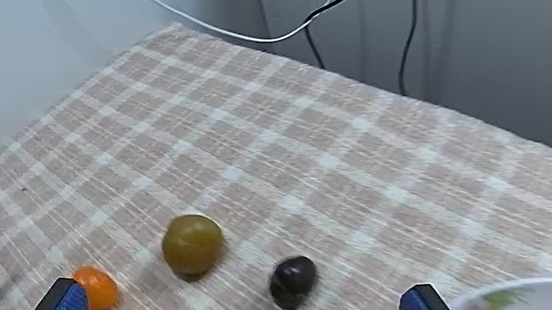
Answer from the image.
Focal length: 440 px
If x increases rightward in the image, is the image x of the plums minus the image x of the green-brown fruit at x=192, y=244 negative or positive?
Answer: positive
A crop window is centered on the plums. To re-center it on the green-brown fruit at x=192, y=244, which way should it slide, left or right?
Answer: left
